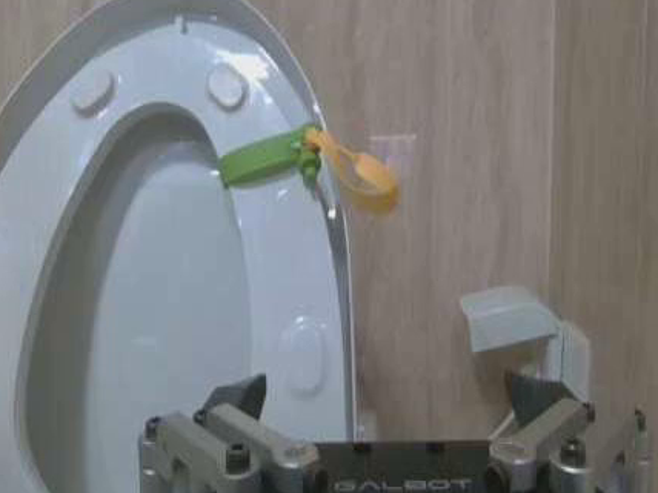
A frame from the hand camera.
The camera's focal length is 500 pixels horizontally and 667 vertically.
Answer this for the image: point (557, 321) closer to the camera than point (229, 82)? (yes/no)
no

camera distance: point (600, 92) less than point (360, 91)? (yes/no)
yes

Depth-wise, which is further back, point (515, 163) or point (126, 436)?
point (515, 163)

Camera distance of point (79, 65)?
534 mm

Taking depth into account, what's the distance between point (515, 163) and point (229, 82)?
417 mm

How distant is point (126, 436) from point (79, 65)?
289 mm

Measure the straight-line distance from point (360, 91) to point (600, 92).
319 mm

